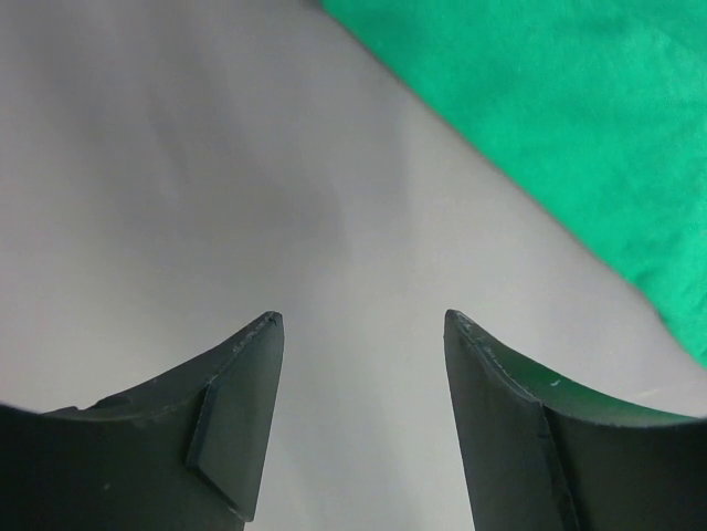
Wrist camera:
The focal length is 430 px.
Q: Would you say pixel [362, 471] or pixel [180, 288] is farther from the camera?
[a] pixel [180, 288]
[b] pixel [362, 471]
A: b
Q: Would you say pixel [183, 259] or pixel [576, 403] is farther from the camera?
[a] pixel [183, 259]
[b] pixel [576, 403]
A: a
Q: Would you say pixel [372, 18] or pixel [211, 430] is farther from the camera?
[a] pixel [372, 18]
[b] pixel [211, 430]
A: a
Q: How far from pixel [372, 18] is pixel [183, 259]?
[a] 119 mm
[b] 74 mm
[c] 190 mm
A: a
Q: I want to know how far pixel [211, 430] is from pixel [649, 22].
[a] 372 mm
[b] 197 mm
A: b
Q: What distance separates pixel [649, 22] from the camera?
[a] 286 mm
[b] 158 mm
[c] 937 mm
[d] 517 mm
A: b
